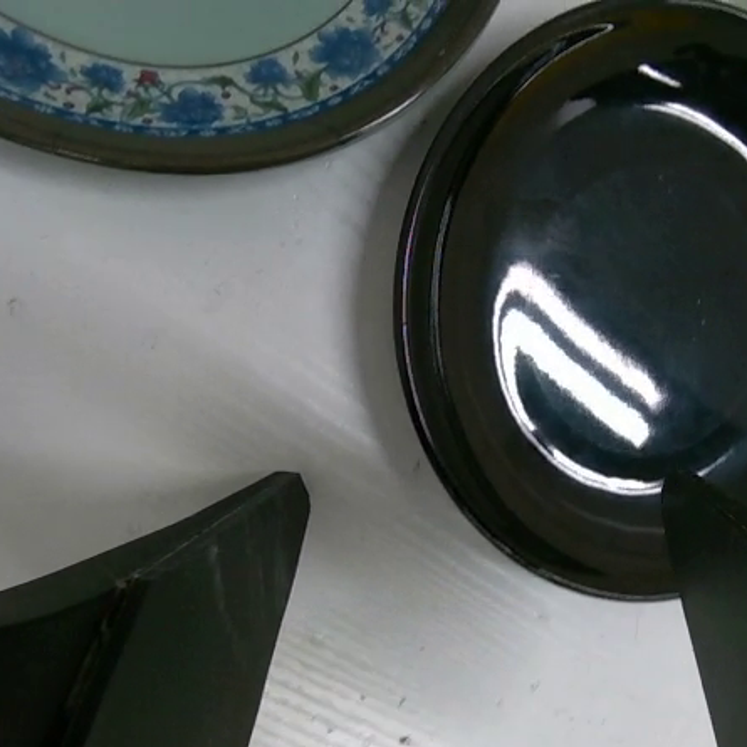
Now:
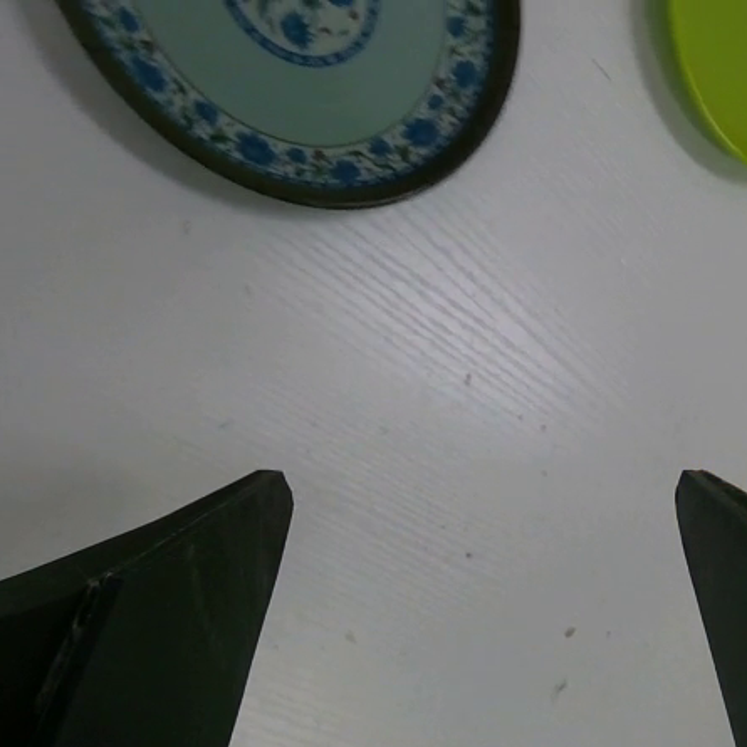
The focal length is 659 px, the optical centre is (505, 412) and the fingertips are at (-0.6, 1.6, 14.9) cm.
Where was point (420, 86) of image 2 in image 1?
out of view
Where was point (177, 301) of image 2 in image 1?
out of view
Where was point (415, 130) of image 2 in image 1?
[334, 48]
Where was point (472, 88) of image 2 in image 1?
out of view
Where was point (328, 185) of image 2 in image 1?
[148, 130]
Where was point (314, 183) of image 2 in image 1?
[122, 126]
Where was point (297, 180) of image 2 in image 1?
[94, 119]
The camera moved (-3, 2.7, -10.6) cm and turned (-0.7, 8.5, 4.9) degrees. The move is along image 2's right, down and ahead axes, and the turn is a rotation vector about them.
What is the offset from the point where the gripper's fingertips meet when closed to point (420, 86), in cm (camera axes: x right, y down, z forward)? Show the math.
Match in image 1: out of view, so can't triangulate
Depth: about 23.7 cm
Right of the camera = (x - centre x) * depth / focal length = (420 - 505) * 23.7 / 659 = -3.1 cm
Down from the camera = (y - centre y) * depth / focal length = (86 - 412) * 23.7 / 659 = -11.7 cm
Offset = (right, down, depth) - fingertips = (-3.1, -11.7, 23.7) - (-0.6, 1.6, 14.9) = (-2.5, -13.3, 8.8) cm
Between the fingers? no
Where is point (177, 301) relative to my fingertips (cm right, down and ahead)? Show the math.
Match in image 1: out of view, so can't triangulate
Depth: about 20.7 cm
Right of the camera = (x - centre x) * depth / focal length = (177 - 505) * 20.7 / 659 = -10.3 cm
Down from the camera = (y - centre y) * depth / focal length = (301 - 412) * 20.7 / 659 = -3.5 cm
Offset = (right, down, depth) - fingertips = (-10.3, -3.5, 20.7) - (-0.6, 1.6, 14.9) = (-9.7, -5.1, 5.8) cm
Between the fingers? no
